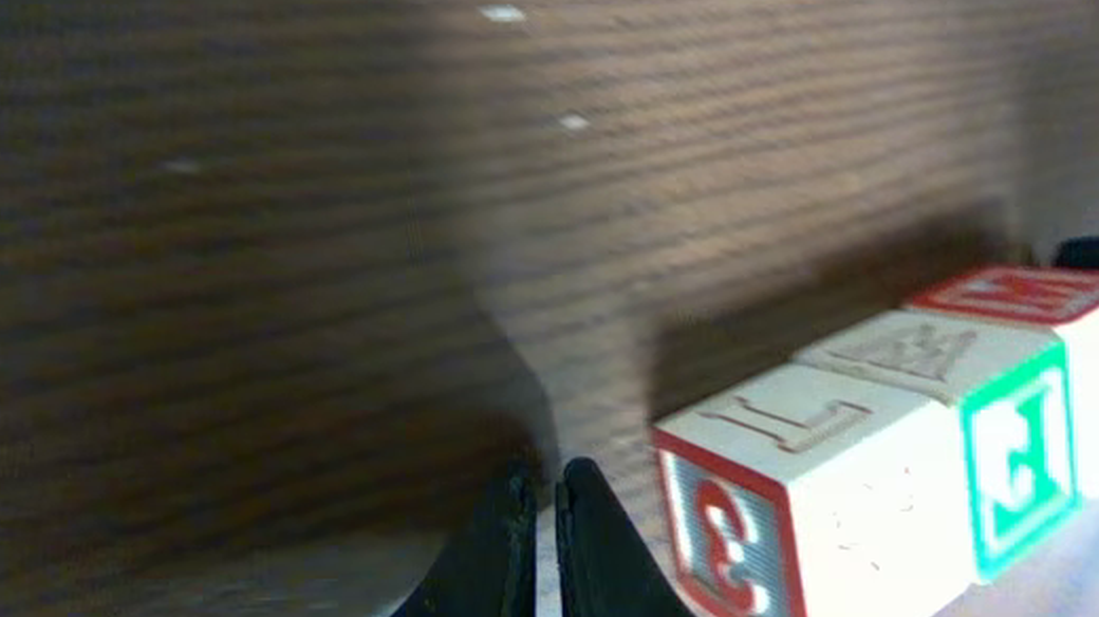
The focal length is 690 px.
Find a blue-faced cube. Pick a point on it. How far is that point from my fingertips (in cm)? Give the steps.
Where the fingertips would meet: at (539, 494), depth ~ 9.5 cm
Blue-faced cube: at (810, 463), depth ~ 8.6 cm
Ahead = object depth - fingertip depth = 8.6 - 9.5 = -0.9 cm
Right of the fingertips ~ 3.4 cm
Down from the fingertips ~ -0.7 cm
Straight-line distance = sqrt(ahead**2 + right**2 + down**2) = sqrt((-0.9)**2 + 3.4**2 + (-0.7)**2) = 3.6 cm
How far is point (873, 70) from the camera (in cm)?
12.7
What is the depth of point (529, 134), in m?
0.097
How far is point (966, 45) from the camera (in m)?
0.140
